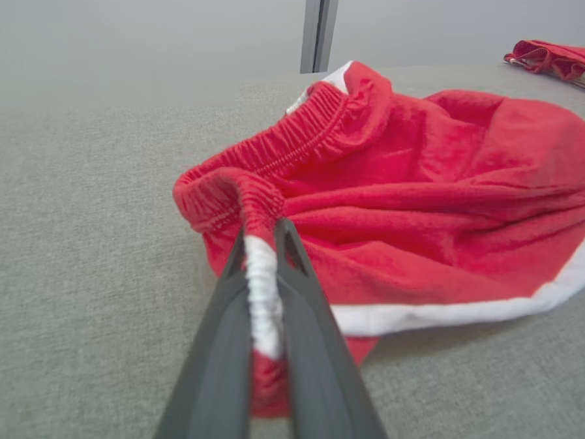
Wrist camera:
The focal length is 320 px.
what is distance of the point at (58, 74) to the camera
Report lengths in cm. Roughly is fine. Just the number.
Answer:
56
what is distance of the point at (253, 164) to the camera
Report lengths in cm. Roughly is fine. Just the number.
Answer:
14
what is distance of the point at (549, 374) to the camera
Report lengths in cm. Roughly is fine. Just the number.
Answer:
15
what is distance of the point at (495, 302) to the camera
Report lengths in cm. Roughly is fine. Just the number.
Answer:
16
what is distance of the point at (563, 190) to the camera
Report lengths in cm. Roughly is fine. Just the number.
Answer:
17
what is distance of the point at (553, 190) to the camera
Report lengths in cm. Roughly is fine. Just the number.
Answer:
16
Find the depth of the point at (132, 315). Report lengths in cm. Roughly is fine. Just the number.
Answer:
15
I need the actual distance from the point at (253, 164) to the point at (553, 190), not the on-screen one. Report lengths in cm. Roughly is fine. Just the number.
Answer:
15
